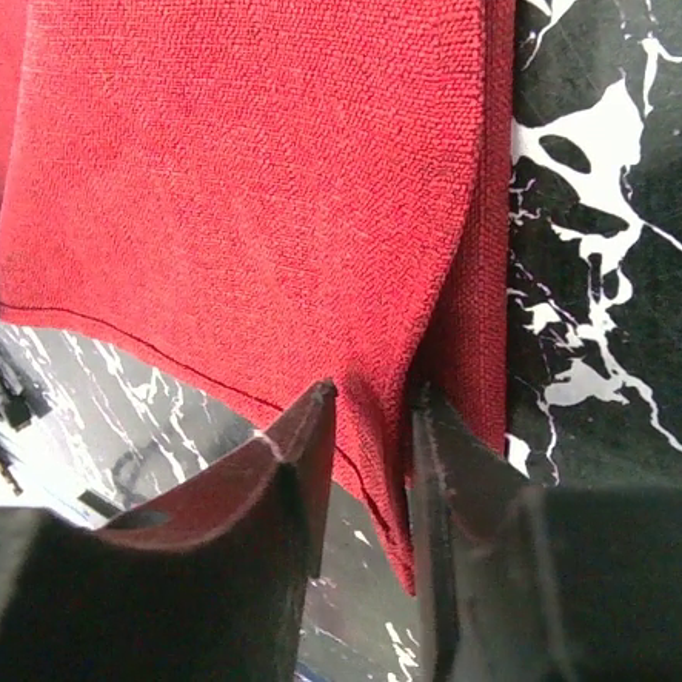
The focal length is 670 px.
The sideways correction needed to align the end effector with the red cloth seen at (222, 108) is 3.2 centimetres to the left.
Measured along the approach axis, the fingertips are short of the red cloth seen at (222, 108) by 4.9 centimetres.
